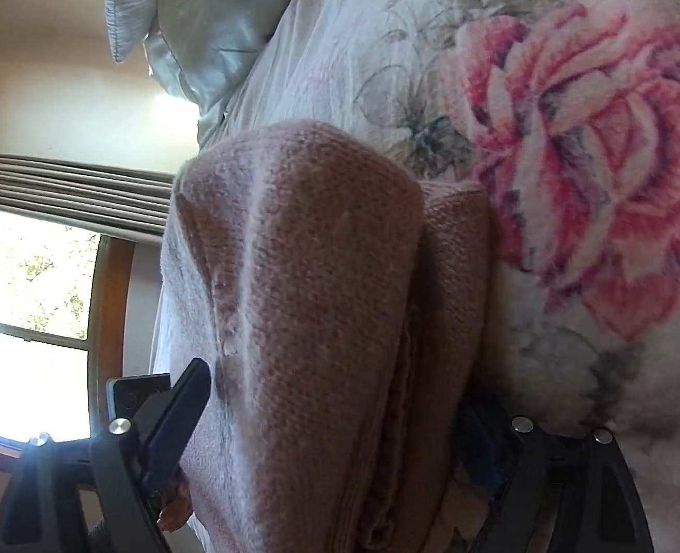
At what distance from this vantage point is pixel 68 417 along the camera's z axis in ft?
3.700

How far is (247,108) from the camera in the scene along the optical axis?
394 millimetres

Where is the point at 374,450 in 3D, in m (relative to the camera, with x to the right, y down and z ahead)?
(0.010, 0.047, 0.076)

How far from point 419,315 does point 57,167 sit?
1721 mm

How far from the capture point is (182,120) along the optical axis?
1512 mm

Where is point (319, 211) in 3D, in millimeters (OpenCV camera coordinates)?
(-4, -14, 66)

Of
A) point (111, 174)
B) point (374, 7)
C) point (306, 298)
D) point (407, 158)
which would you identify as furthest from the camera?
point (111, 174)

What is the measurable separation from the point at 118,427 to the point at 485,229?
0.369 ft

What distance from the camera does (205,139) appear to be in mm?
797

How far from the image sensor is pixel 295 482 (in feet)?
0.215

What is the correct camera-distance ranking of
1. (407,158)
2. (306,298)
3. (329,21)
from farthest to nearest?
1. (329,21)
2. (407,158)
3. (306,298)

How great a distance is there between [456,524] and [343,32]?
11.09 inches

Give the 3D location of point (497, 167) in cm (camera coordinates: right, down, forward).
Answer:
(4.6, -3.1, 8.1)

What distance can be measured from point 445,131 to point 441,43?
1.76 inches

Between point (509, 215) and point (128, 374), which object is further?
point (128, 374)

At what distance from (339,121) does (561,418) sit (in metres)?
0.161

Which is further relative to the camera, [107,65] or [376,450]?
[107,65]

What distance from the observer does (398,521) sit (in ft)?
0.261

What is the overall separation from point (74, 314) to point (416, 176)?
1791 mm

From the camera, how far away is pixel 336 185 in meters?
0.065

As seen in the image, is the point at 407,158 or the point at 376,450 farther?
the point at 407,158

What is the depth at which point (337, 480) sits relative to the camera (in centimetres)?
7.1

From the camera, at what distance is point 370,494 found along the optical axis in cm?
7.8
